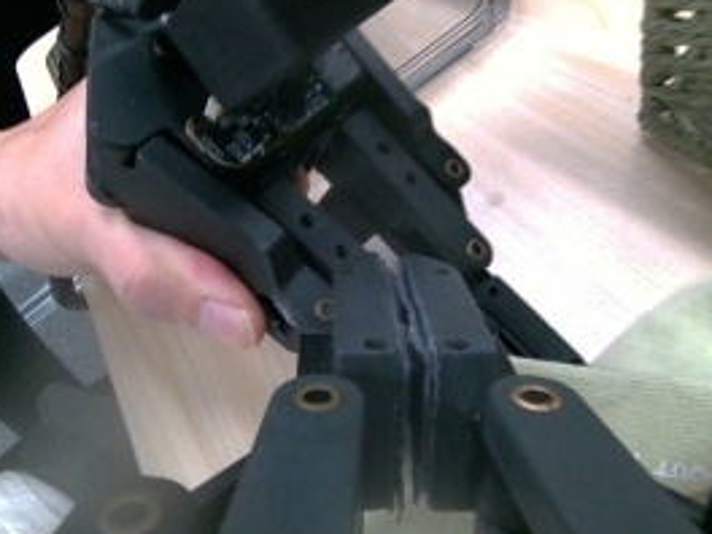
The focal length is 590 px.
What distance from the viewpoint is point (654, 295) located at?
164mm

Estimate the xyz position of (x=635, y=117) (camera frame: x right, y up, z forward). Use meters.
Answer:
(0.095, 0.051, 0.202)

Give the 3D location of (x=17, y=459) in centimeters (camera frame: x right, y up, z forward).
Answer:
(-19.9, -11.3, 33.6)

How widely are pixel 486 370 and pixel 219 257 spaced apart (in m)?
0.069

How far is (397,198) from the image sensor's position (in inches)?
5.57

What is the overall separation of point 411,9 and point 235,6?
217mm

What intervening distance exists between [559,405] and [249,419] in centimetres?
13.6

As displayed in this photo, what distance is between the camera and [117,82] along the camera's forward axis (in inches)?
4.51

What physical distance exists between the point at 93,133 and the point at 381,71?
7.0cm

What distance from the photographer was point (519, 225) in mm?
194

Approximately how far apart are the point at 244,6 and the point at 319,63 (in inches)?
1.77

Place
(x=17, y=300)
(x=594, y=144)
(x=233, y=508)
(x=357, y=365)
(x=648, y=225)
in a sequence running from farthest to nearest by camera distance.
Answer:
(x=17, y=300)
(x=594, y=144)
(x=648, y=225)
(x=357, y=365)
(x=233, y=508)

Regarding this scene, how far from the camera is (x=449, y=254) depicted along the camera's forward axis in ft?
0.472

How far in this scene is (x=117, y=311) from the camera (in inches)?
9.39

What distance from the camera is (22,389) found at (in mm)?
429

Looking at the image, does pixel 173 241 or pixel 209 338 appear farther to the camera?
pixel 209 338

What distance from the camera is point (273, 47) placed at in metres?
0.094

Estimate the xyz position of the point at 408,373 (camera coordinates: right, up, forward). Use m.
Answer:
(0.007, -0.015, 0.082)

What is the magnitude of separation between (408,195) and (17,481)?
0.250 m

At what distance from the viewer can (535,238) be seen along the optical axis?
189 mm

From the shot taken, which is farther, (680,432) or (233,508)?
(680,432)

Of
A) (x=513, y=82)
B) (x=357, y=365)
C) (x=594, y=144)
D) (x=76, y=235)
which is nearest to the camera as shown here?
(x=357, y=365)
